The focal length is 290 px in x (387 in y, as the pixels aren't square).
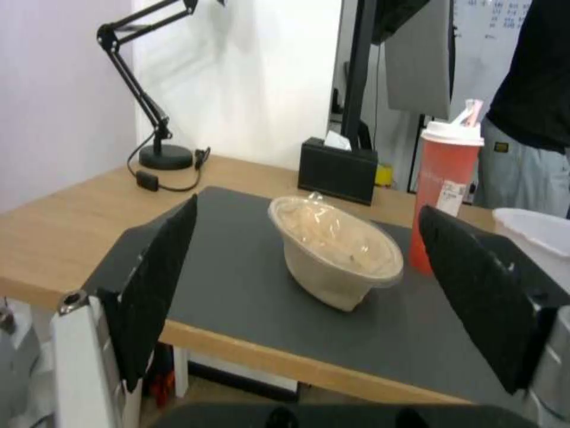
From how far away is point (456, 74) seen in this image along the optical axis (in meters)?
2.68

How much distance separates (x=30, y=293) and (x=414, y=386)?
47.5 cm

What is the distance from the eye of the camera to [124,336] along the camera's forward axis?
7.7 cm

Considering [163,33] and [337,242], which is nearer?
[337,242]

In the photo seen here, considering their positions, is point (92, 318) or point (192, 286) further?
point (192, 286)

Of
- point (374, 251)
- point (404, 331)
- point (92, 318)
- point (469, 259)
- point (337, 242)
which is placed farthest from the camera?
point (337, 242)

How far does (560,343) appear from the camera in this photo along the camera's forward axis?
69 millimetres

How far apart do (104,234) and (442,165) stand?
551 millimetres

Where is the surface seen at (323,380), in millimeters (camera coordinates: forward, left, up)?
(315, -42, -138)

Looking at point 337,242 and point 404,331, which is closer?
point 404,331

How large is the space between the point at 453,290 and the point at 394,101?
2.26 metres

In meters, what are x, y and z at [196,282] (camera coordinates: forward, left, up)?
(0.399, 0.123, -0.071)

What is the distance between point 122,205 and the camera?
562mm

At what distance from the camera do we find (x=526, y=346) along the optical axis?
76 mm

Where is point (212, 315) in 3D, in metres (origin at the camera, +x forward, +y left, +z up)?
(0.352, 0.089, -0.094)

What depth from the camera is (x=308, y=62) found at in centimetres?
87.9

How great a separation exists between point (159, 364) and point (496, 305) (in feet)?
4.33

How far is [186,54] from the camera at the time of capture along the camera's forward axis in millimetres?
944

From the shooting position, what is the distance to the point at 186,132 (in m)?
1.00

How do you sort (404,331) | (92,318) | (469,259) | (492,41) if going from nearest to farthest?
(92,318) → (469,259) → (404,331) → (492,41)

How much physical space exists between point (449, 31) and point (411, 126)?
4.804 feet

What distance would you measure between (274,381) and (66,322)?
1.28 m

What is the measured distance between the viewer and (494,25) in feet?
8.27
